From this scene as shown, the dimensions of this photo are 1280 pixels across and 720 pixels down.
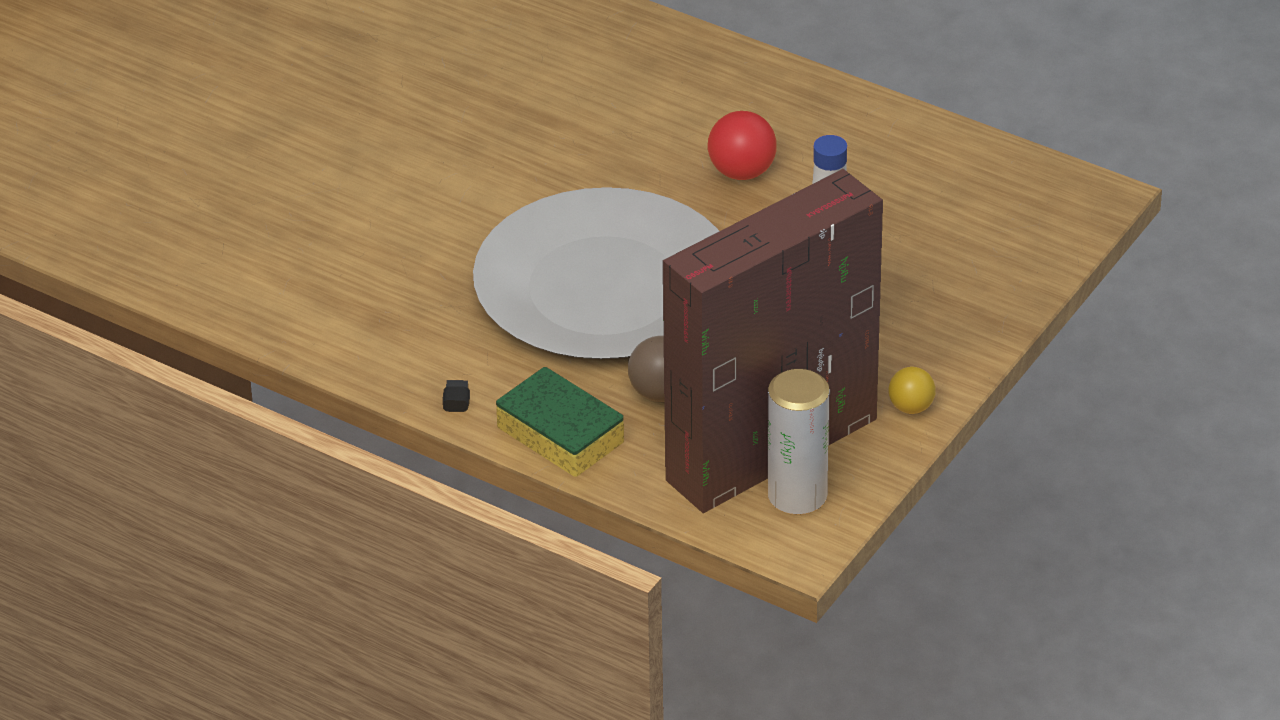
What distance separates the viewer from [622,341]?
4.128 meters

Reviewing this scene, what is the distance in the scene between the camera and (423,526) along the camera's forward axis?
3.640 metres

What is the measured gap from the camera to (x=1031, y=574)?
5.154m

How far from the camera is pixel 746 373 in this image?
3.897 meters

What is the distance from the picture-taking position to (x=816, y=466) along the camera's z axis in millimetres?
3929

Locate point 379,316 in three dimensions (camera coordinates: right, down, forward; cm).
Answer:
(-24.4, -4.1, 417.4)

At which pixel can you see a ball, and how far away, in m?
[742,145], 4.270 m

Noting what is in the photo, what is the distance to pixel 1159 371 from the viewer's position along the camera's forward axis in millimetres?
5411

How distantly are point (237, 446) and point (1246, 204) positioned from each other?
7.336 feet

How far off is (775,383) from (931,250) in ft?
1.287

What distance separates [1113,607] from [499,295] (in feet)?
3.956

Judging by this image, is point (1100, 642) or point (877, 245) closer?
point (877, 245)

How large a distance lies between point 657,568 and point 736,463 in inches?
48.07

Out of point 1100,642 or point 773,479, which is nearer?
point 773,479

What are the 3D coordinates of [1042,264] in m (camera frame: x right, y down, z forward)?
(0.380, -0.090, 4.217)

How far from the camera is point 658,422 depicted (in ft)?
13.321

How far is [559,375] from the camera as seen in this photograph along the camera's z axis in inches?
159.82

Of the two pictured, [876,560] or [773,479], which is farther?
[876,560]
